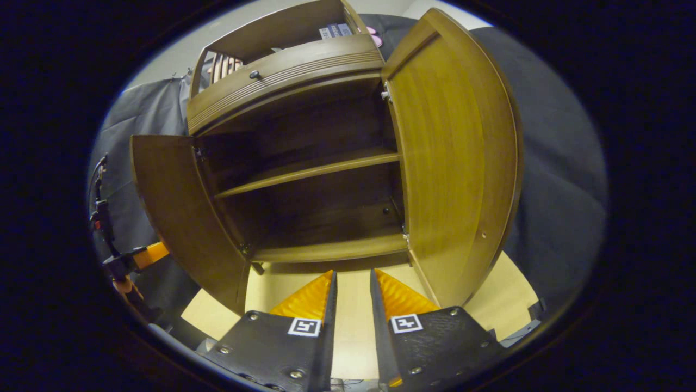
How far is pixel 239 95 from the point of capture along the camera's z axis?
135 millimetres

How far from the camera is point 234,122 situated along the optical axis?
18.3cm

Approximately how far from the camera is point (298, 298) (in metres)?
0.094

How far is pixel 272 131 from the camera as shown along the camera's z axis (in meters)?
0.309

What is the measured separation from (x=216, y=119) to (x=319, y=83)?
0.135 m

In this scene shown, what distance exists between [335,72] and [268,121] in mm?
221

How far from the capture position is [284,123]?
306 mm

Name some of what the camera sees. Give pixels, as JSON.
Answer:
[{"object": "shoe cabinet", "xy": [305, 179]}, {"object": "small knob", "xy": [253, 74]}, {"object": "pale table", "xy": [353, 338]}]

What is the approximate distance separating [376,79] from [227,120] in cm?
18.2

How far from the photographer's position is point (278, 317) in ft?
0.205

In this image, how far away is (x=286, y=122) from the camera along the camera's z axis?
30.6 cm

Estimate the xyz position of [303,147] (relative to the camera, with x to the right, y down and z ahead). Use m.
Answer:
(-0.094, -0.122, 0.336)

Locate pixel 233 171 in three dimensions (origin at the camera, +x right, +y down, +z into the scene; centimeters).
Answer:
(-20.2, -5.7, 25.2)

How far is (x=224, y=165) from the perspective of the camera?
0.754 feet

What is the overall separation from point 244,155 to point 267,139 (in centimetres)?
6.5
